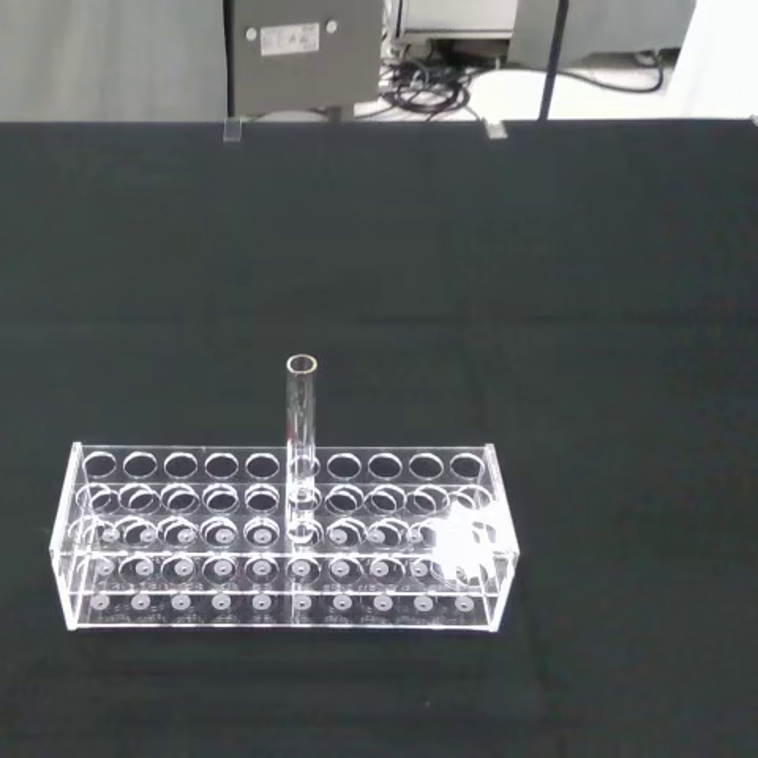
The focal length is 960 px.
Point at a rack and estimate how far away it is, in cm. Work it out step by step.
Location: (285, 545)
Edge pixels: (62, 492), (504, 493)
Span in pixels = √((504 − 62)² + (493 − 492)²) = 442 px
Physical span ≈ 24.8 cm
Distance = focal length × physical span / span in pixels = 960 × 24.8 / 442 = 53.9 cm
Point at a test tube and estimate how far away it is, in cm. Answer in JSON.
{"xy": [302, 419], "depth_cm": 52.3}
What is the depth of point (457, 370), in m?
0.732
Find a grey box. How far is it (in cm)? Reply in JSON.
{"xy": [305, 48], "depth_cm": 204.5}
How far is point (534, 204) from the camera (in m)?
0.905
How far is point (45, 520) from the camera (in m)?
0.623
